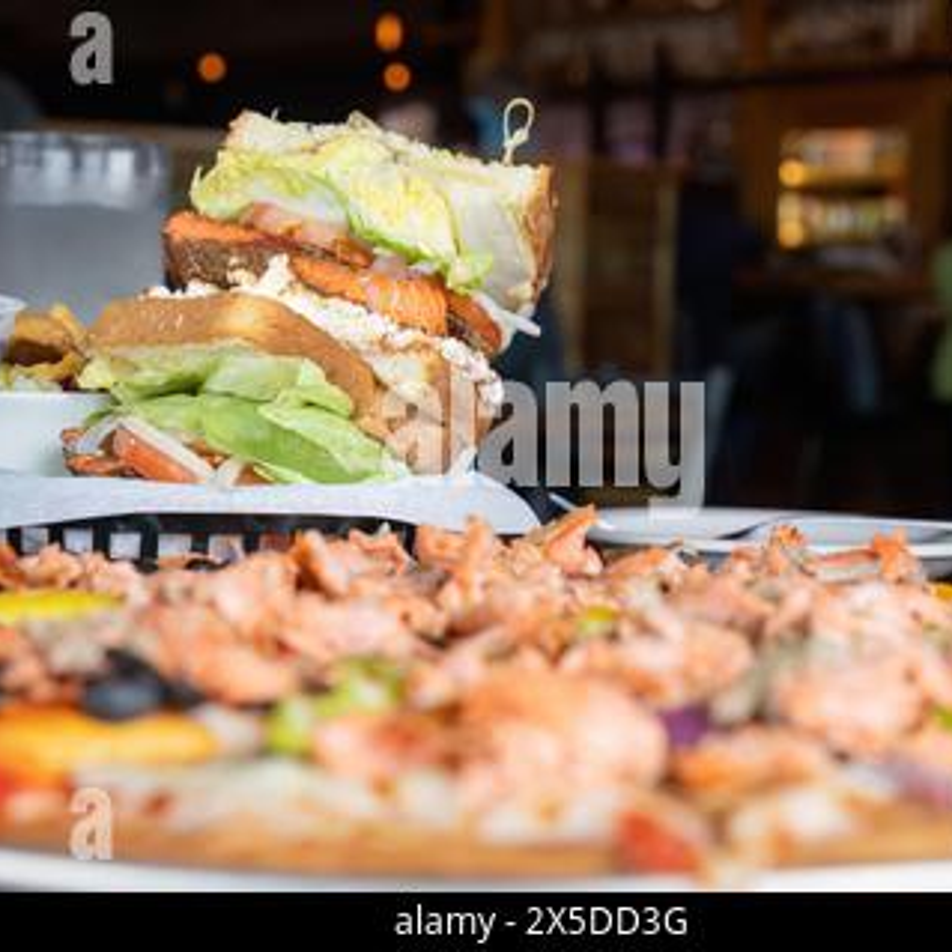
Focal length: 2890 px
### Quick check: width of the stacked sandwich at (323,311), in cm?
11.2 cm, roughly.

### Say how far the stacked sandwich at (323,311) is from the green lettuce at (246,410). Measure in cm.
Estimated: 5.2 cm.

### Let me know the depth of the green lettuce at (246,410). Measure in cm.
Close to 80.2 cm.

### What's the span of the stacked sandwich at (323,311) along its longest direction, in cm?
About 16.0 cm.

